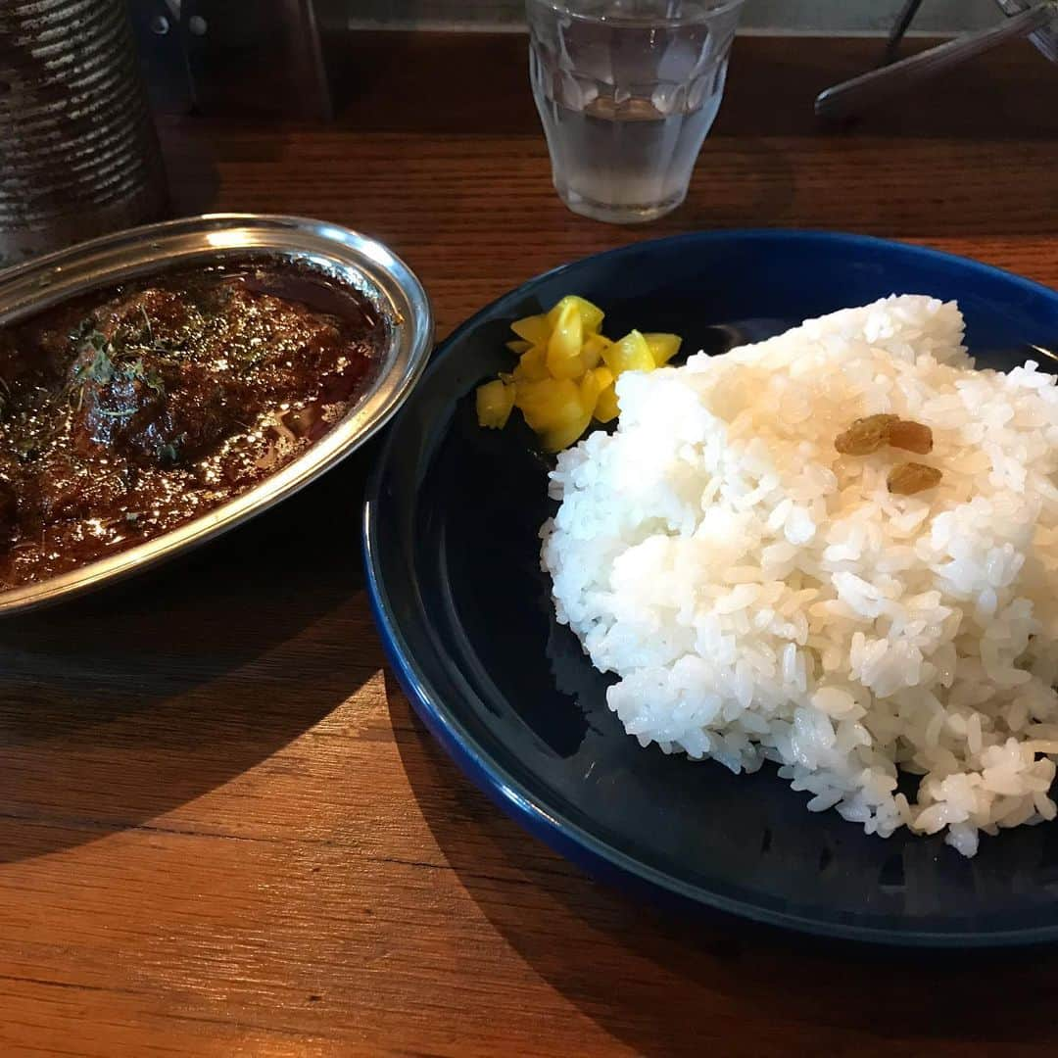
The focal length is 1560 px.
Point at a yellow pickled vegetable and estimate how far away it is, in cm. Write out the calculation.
Pixel: (567, 372)
Edge pixels: (478, 417), (675, 334)
Size in pixels = √((675 − 478)² + (417 − 334)²) = 214 px
Actual size ≈ 5.8 cm
Distance from the camera = focal length × actual size / size in pixels = 1560 × 5.8 / 214 = 42.3 cm
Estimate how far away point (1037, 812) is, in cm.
33.8
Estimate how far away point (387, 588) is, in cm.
35.9
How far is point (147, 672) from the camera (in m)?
0.381
